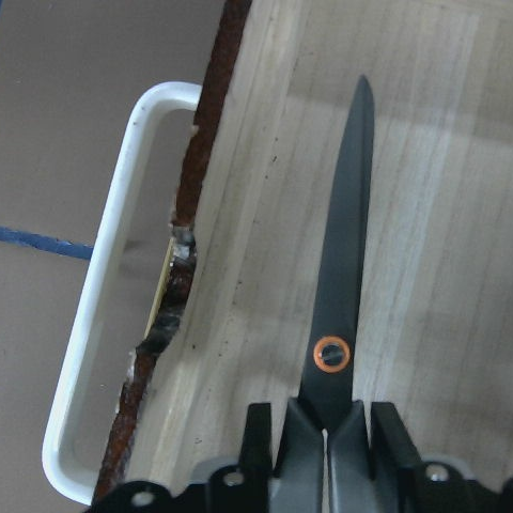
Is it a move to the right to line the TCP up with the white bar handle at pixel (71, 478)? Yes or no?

no

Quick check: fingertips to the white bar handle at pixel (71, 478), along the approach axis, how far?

1.1 in

